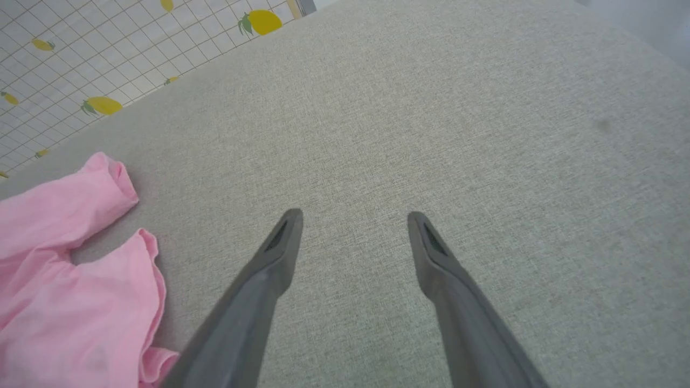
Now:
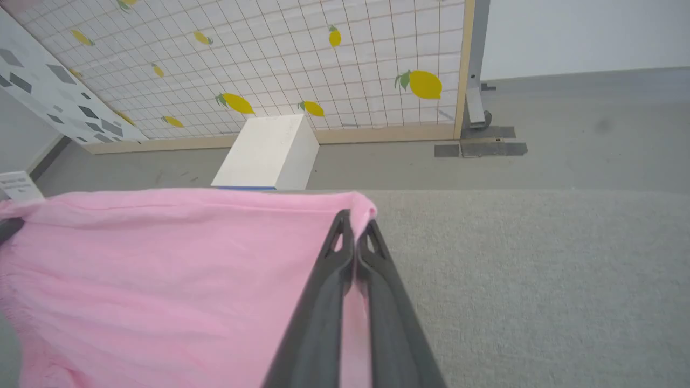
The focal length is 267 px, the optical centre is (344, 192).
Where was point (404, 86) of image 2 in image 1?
[249, 30]
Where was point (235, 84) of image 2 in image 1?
[94, 84]
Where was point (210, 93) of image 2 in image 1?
[74, 104]
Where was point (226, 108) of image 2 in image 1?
[97, 115]
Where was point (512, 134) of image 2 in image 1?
hidden
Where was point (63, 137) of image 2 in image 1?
out of view
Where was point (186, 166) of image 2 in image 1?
hidden
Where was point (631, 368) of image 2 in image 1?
[368, 36]
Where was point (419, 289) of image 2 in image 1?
[230, 76]
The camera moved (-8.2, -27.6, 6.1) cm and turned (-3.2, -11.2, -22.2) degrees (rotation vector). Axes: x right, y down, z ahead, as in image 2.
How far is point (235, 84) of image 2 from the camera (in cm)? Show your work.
Match in image 1: (94, 84)
Lens distortion: too large to triangulate
Depth ≈ 80.3 cm
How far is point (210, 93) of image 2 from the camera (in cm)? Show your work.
Match in image 1: (74, 104)
Lens distortion: too large to triangulate
Depth ≈ 85.4 cm
